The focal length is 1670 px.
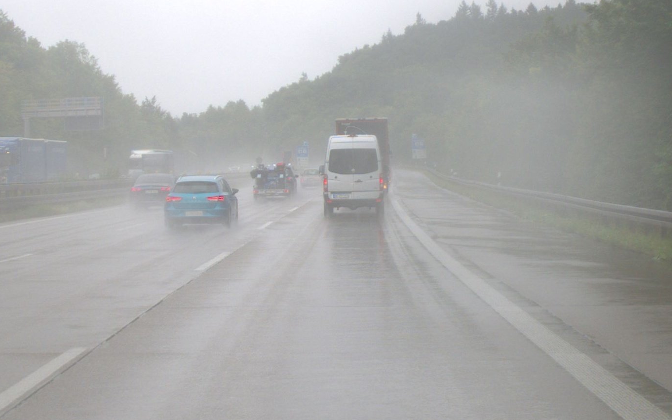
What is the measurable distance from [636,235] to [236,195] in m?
11.9

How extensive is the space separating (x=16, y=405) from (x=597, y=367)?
14.6ft

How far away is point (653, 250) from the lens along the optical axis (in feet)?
100

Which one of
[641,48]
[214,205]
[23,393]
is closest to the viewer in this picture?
[23,393]

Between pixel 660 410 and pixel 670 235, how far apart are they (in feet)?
79.7

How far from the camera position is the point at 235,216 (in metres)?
42.7

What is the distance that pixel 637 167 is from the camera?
5756 cm

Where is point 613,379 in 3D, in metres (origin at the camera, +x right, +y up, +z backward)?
(1.97, -1.19, -11.86)

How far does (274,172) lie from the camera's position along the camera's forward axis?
7977cm

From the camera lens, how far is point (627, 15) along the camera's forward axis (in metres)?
50.3

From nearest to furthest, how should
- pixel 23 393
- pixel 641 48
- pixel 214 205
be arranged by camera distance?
pixel 23 393 → pixel 214 205 → pixel 641 48

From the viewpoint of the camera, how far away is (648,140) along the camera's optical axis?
5691 cm

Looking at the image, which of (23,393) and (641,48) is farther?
(641,48)

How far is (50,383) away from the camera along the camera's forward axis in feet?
37.4

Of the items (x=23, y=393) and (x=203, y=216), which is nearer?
(x=23, y=393)

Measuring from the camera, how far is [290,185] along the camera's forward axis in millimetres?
79679

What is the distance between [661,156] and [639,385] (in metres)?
43.3

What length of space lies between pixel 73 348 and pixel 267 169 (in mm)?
66178

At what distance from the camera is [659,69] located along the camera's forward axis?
178 feet

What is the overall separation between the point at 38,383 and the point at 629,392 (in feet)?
13.1

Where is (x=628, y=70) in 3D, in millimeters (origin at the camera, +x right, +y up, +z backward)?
(9795, 4626, -55940)

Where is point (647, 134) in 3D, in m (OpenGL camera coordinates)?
(10.79, 2.58, -57.83)
